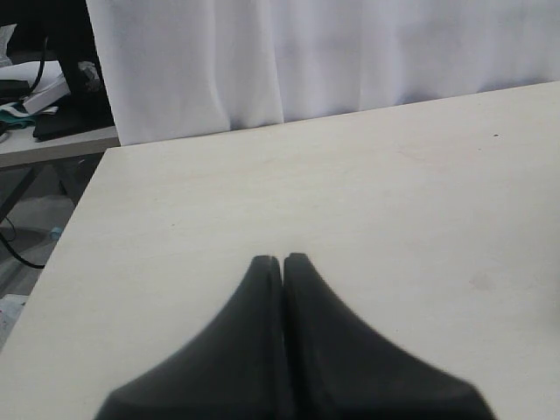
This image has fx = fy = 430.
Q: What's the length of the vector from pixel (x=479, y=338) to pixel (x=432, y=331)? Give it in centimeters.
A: roughly 3.2 cm
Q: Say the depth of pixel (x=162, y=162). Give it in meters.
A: roughly 0.621 m
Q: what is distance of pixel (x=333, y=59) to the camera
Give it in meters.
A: roughly 0.639 m
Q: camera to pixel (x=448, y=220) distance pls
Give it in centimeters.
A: roughly 43.8 cm
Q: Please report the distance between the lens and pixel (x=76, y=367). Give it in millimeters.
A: roughly 338 mm
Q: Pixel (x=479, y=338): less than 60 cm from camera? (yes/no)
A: yes
